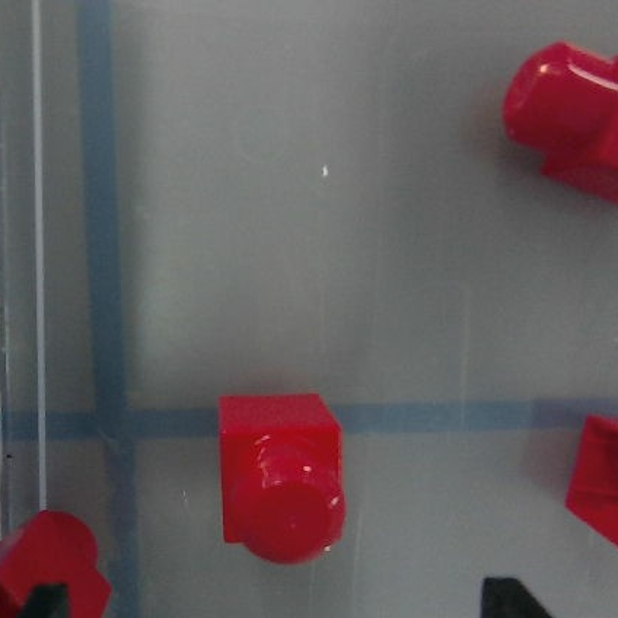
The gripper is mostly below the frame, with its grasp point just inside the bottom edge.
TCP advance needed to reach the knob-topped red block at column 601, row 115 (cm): 2
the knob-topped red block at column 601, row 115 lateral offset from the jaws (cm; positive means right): 8
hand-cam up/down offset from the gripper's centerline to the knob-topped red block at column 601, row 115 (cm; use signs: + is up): 11
